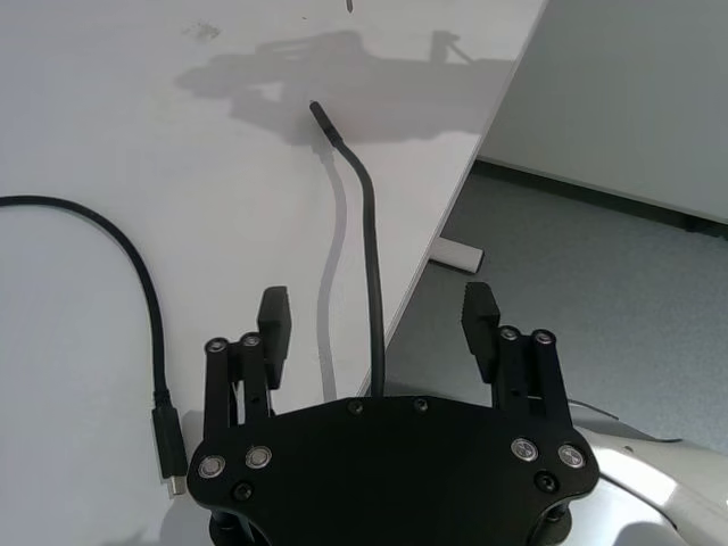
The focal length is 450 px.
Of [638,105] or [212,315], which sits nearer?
[212,315]

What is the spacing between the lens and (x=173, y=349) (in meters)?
0.207

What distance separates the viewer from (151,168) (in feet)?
0.848

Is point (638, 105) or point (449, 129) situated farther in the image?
point (638, 105)

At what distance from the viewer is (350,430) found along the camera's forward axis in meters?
0.107

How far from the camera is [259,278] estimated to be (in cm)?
22.1

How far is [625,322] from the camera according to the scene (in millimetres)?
930

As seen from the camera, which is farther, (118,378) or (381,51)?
(381,51)

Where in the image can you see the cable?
(372, 262)

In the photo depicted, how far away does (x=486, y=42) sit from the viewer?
28.8 cm

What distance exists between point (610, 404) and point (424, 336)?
37.9 cm

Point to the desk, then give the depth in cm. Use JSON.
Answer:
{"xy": [138, 137], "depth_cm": 27.1}

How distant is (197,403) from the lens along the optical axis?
0.639 ft

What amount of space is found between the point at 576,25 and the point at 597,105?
0.162 meters

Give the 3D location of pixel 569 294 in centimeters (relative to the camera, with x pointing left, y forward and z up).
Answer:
(-44.3, 96.8, -3.4)

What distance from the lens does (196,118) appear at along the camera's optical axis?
274 millimetres

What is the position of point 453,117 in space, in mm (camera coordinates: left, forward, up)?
(-52, 260, 93)

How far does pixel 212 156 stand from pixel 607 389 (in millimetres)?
881

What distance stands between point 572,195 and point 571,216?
0.063 metres
